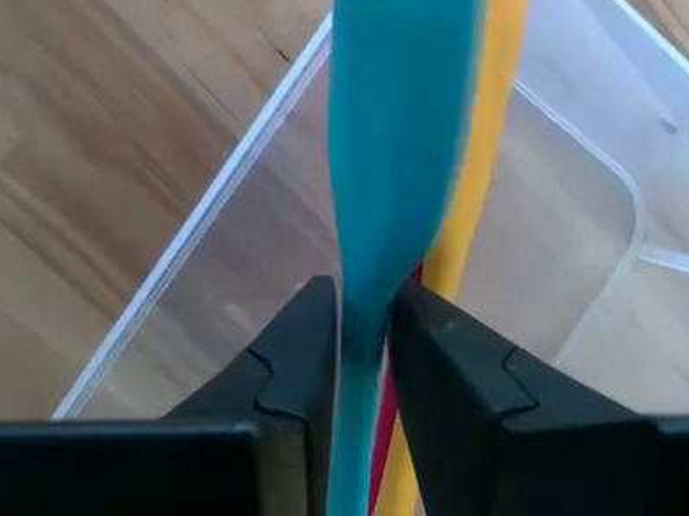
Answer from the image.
fingertip-to-teal spatula at [394, 112] distance - 3.9 cm
